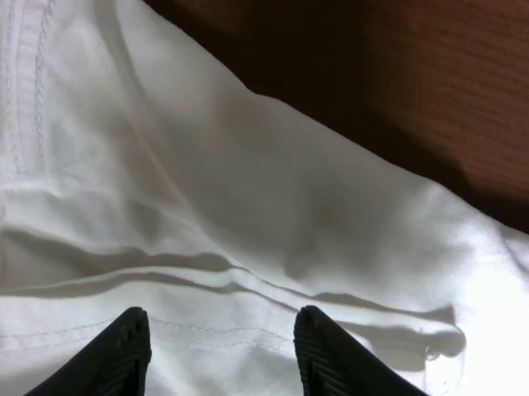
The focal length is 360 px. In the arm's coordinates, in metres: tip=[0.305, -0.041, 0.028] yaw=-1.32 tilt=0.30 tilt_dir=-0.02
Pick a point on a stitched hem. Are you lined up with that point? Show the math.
Stitched hem: pixel (200, 323)
Going straight down, the gripper lands at: (213, 276)
Offset right in the picture: about -0.004 m
Offset up in the picture: about -0.017 m
Picture right, in the arm's axes = (cos(yaw), sin(yaw)) = (cos(-1.32), sin(-1.32)) = (0.248, -0.969)
Picture up, in the arm's axes = (-sin(yaw), cos(yaw)) = (0.969, 0.248)
Move = offset right * picture right + offset up * picture up = -0.004 * (0.248, -0.969) + (-0.017) * (0.969, 0.248) = (-0.017, 0.000) m
New position = tip + move = (0.305, -0.041) + (-0.017, 0.000) = (0.288, -0.041) m
Distance to move = sqrt((-0.017)^2 + 0.000^2) = 0.017 m
Lined up (within 0.02 m)? 0.017 < 0.02, so yes
